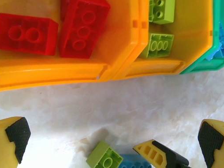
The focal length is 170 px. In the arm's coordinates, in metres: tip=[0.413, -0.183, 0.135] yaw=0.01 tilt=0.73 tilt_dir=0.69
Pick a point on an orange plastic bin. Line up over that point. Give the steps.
Orange plastic bin: pixel (53, 76)
Where the gripper would land: (51, 92)
Gap right in the image ~ -0.009 m
Gap up in the image ~ 0.021 m
Image right, in the arm's axes = (cos(yaw), sin(yaw)) = (cos(0.01), sin(0.01)) = (1.000, 0.010)
Image up, in the arm's axes = (-sin(yaw), cos(yaw)) = (-0.010, 1.000)
Move = gap right * image right + gap up * image up = -0.009 * (1.000, 0.010) + 0.021 * (-0.010, 1.000) = (-0.009, 0.021) m
New position = tip + move = (0.413, -0.183) + (-0.009, 0.021) = (0.404, -0.162) m
Length of the move = sqrt((-0.009)**2 + 0.021**2) = 0.023 m
Already lined up (within 0.02 m)? 0.023 >= 0.02, so no
